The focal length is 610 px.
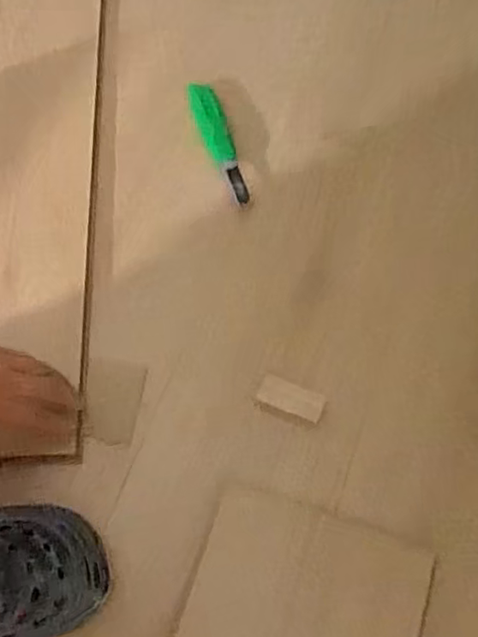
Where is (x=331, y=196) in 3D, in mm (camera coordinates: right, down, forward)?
(107, -141, 752)

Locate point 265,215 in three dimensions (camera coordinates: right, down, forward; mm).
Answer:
(29, -118, 741)

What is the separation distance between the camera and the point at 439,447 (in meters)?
0.607

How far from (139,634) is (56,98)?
68.0cm

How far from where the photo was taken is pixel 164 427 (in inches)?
23.91

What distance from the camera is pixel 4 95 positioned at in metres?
0.843

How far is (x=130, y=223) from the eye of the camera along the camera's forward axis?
29.16 inches

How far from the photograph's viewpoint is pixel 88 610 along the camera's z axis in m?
0.484

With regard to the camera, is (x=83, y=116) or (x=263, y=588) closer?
(x=263, y=588)

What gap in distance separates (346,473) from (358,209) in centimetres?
31.7

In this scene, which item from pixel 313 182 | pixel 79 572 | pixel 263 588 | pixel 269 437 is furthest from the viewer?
pixel 313 182

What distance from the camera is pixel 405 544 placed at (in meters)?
0.557

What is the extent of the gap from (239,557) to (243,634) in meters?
0.068

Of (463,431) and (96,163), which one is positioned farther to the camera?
(96,163)

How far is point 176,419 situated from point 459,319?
12.67 inches

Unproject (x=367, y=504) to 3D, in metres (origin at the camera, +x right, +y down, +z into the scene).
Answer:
(0.123, 0.180, 0.577)

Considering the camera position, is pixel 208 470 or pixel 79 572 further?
pixel 208 470

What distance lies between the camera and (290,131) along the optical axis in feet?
2.584

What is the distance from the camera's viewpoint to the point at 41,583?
0.476 metres

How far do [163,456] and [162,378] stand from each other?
0.276 feet

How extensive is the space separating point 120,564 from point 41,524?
8.7 centimetres

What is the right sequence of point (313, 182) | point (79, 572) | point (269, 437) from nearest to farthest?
point (79, 572) → point (269, 437) → point (313, 182)

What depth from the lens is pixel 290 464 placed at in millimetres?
590
